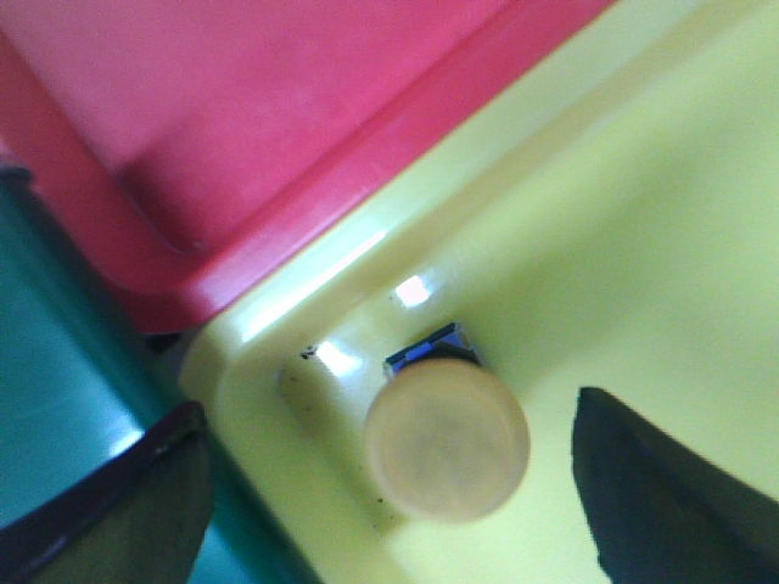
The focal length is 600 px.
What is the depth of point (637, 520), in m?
0.091
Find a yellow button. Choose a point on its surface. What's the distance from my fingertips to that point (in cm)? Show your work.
Where the fingertips would meet: at (401, 442), depth ≈ 11.7 cm
Yellow button: at (447, 441), depth ≈ 13.7 cm
Ahead = object depth − fingertip depth = 13.7 − 11.7 = 2.0 cm
Right of the fingertips ≈ 1.1 cm
Down from the fingertips ≈ 0.5 cm
Distance = √(ahead² + right² + down²) = √(2.0² + 1.1² + 0.5²) = 2.3 cm
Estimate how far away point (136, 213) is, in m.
0.217
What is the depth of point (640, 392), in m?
0.203
